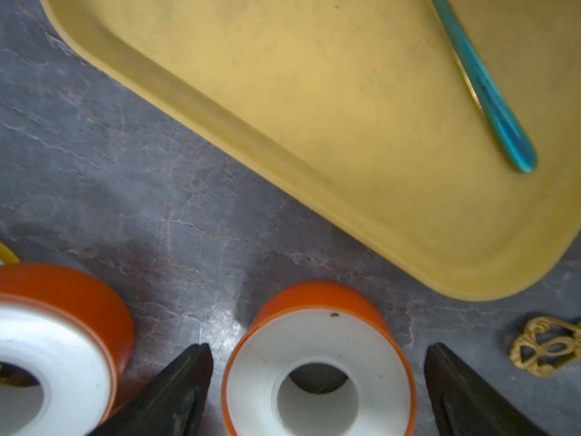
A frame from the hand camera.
1. Is the ornate gold handle at (580, 339) left or right of the gripper, and by how much in cm? Digits only. Count right as positive.
+11.4
2. Which way is the yellow tray at (353, 151), left or right of the gripper jaws?
right
3. What forward distance along the gripper's pointing direction separates the fingertips from the ornate gold handle at (580, 339) in cm? Digits only.
1.1
4. Give me the range from the camera to the teal-handled fork at (493, 94). Answer in cm. Digits only.
9.6
5. How far are you from the orange spool at (315, 328)? Measure from the fingertips. Answer in cm. Digits only.
1.4
6. how much do we translate the arm in the plane at right angles to the fingers to target the teal-handled fork at (493, 94)
Answer in cm. Digits only. Positive means right and down.
[+6.8, -8.5]
7. In the image, to point at the yellow tray at (353, 151), up or down for the end effector?
up
